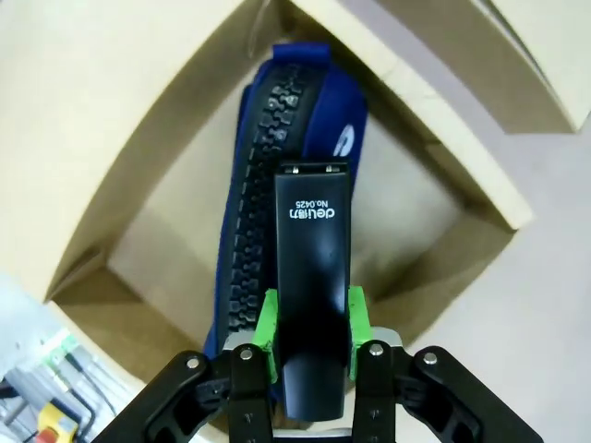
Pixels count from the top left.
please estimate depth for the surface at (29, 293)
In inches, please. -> 6.5 in.
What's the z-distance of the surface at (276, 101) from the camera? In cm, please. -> 15.0 cm.
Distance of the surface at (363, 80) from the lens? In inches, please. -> 6.9 in.
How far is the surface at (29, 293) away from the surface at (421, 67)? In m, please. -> 0.314 m.
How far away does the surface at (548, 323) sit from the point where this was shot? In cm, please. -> 25.7 cm.
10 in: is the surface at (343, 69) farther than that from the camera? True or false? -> False.
